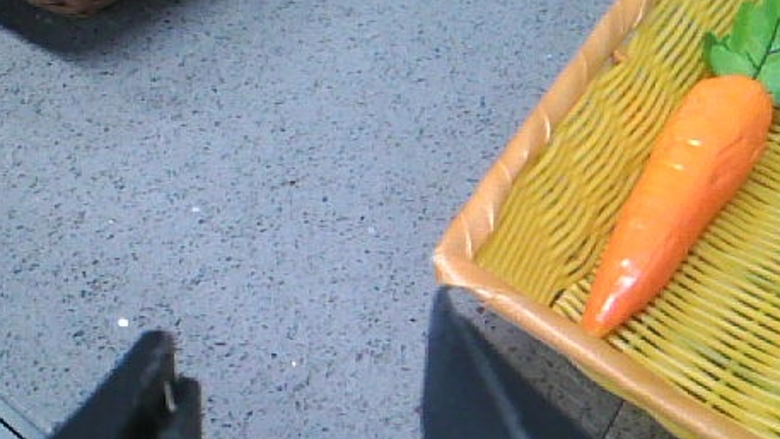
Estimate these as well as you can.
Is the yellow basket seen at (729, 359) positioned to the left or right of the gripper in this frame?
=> Right, judging by the image.
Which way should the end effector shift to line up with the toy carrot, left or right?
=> I'd say right.
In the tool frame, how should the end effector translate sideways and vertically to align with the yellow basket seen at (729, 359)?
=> It's 0.161 meters right and 0.113 meters down.
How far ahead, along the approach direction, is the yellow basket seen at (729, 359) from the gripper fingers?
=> I'd say 0.176 meters.
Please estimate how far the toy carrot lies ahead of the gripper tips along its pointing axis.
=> 0.228 meters from the fingertips.
